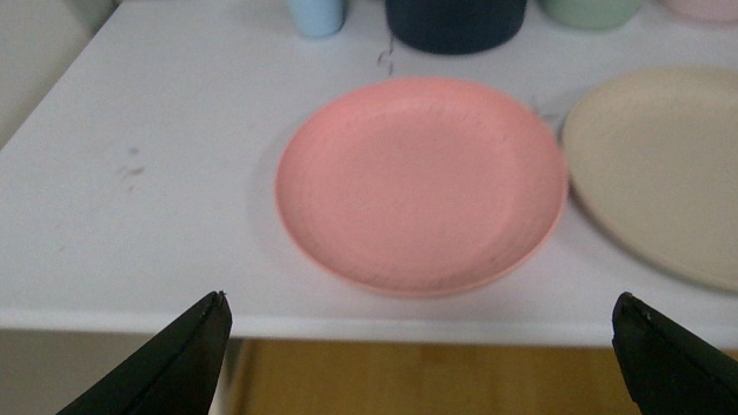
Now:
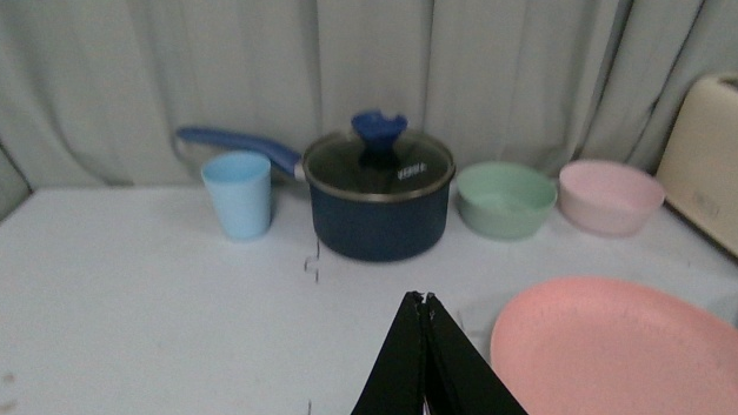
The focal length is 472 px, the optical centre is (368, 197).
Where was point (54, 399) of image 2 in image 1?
[170, 167]
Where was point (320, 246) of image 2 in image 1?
[394, 42]
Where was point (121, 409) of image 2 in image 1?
[225, 175]
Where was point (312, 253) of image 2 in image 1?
[385, 48]
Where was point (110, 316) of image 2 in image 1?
[204, 106]
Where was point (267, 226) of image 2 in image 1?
[340, 24]
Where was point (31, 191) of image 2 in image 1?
[116, 3]
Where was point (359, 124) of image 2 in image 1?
out of view
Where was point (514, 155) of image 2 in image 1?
out of view
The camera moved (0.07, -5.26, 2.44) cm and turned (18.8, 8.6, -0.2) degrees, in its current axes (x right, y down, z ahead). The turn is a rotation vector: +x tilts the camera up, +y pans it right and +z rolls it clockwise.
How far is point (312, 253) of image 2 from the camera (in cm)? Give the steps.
In image 1: (385, 48)
Lens distortion: small
Without the rotation = (385, 48) rotated by (-18.8, -8.6, 0.2) degrees = (314, 207)
Shift in y = 207 - 253 = -46 px
Pixels from centre = 207 - 197 = 10 px
Depth = (focal length * move down - pixels from centre * move ahead) / shift = (472 * (-5.26) - 10 * 2.44) / (-46) = (-2482.72 - 24.4) / (-46) = -2507.12 / (-46) = 54.5 cm
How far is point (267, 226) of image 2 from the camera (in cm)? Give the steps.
In image 1: (340, 24)
Lens distortion: small
Without the rotation = (340, 24) rotated by (-18.8, -8.6, 0.2) degrees = (271, 184)
Shift in y = 184 - 226 = -42 px
Pixels from centre = 184 - 197 = -13 px
Depth = (focal length * move down - pixels from centre * move ahead) / shift = (472 * (-5.26) - (-13) * 2.44) / (-42) = (-2482.72 - (-31.72)) / (-42) = -2451 / (-42) = 58.4 cm
